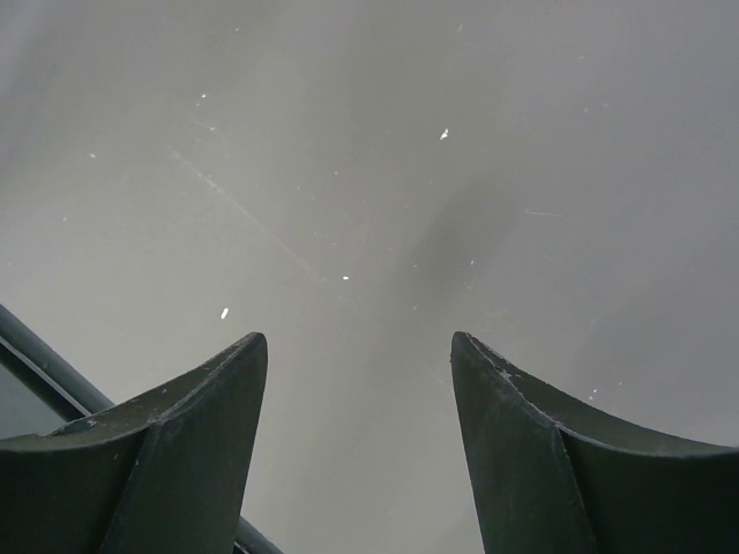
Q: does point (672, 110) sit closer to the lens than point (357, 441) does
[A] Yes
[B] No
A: [A]
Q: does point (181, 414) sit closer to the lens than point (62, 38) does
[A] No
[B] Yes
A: [B]
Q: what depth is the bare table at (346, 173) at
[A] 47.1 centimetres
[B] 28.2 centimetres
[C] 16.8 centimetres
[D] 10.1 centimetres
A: [B]
